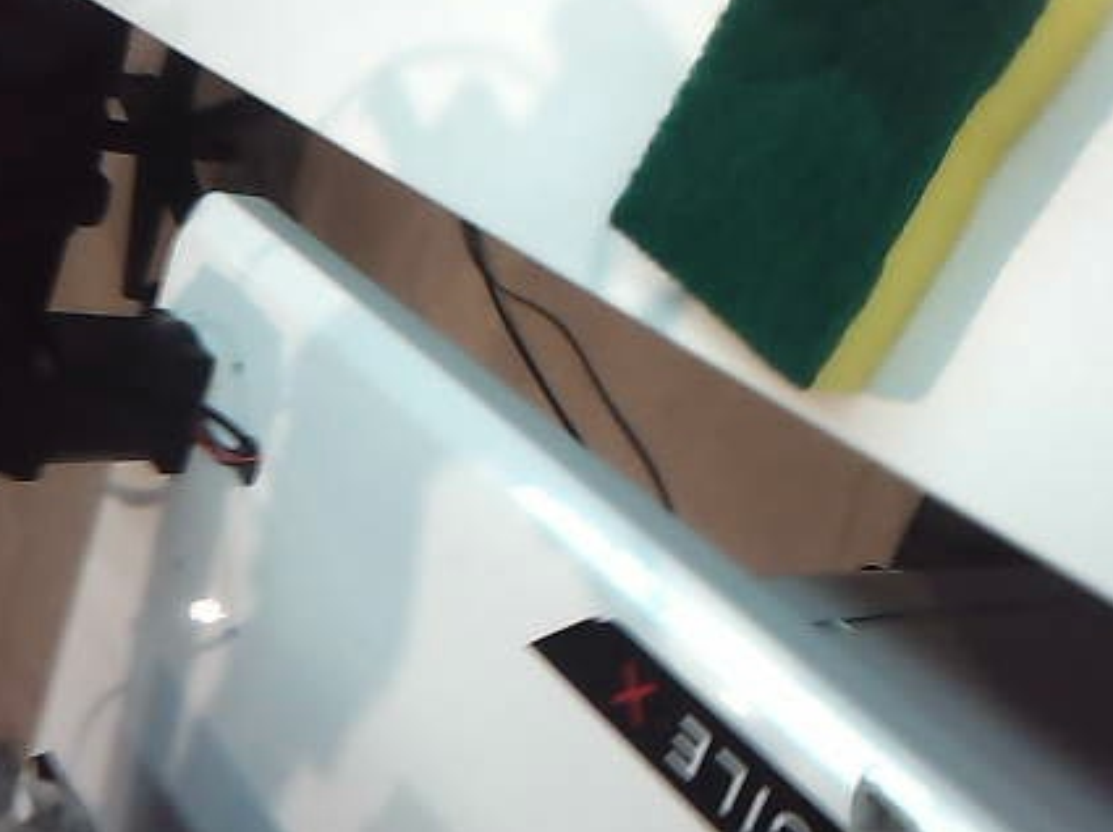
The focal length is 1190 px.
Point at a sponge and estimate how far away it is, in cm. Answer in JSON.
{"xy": [910, 17], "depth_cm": 24.0}
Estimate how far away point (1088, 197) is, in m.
0.241
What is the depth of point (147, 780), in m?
0.520
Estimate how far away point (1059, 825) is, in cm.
27.1
